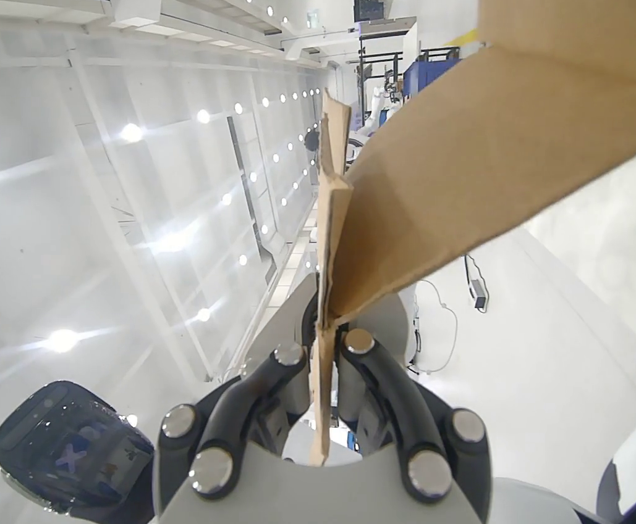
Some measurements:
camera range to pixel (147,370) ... 3.78 meters
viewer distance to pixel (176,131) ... 4.67 meters
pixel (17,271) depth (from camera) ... 2.75 meters
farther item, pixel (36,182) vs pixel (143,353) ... pixel (143,353)
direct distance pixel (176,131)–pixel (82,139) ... 1.50 meters
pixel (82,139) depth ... 3.43 meters
